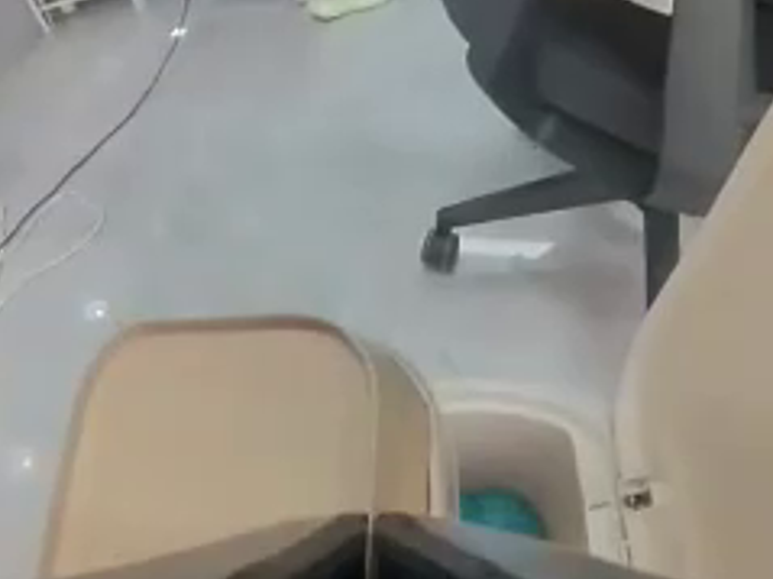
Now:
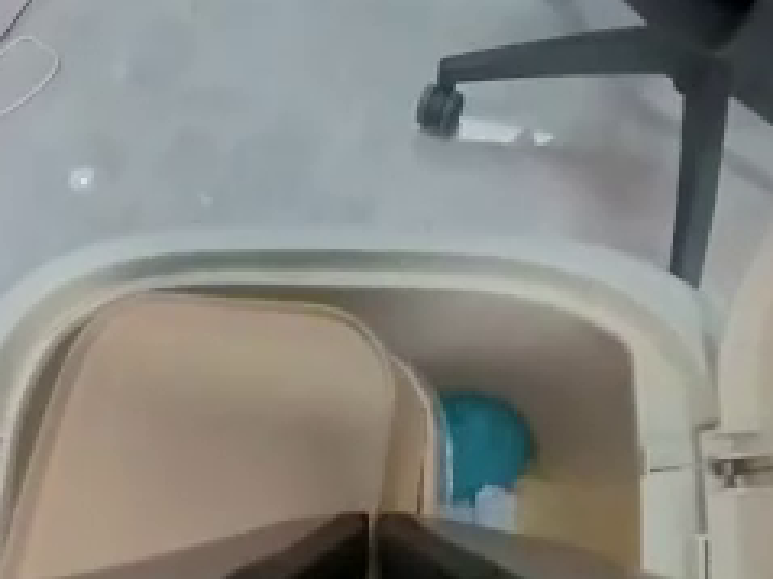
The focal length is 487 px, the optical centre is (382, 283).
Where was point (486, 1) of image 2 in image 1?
[473, 151]
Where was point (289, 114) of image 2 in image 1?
[311, 261]
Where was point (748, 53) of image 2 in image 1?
[667, 198]
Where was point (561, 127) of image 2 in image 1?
[547, 248]
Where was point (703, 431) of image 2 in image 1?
[619, 485]
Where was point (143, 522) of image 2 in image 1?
hidden
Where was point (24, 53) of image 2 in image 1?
[65, 206]
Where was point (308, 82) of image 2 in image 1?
[325, 231]
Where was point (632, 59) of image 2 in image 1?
[594, 191]
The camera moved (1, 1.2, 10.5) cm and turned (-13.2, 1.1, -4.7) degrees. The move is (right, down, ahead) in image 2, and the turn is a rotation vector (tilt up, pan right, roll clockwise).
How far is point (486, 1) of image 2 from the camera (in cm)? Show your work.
In image 1: (473, 151)
Lens distortion: too large to triangulate
Depth by eye ≈ 73.6 cm
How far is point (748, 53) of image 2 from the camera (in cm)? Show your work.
In image 1: (667, 198)
Lens distortion: too large to triangulate
Depth by eye ≈ 24.6 cm
